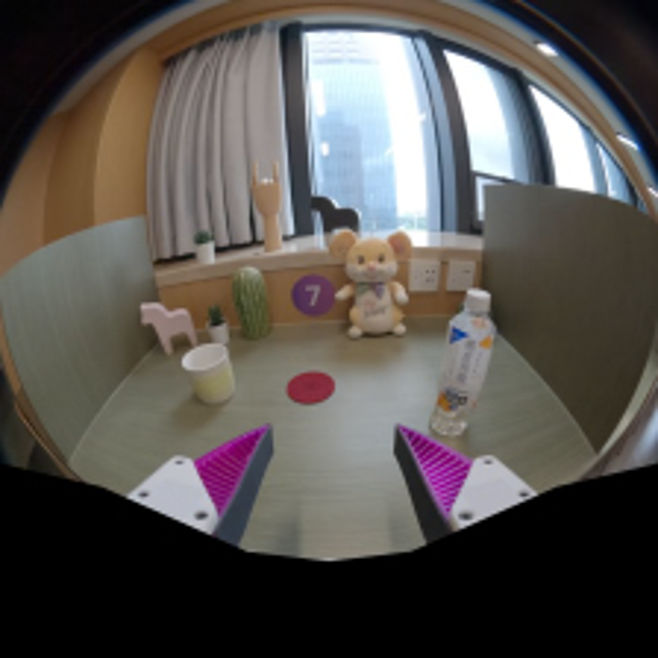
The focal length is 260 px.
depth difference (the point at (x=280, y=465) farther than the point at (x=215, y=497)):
24.1 cm
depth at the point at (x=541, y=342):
40.1 cm
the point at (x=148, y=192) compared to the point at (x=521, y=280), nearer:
the point at (x=521, y=280)
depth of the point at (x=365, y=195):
113.0 cm
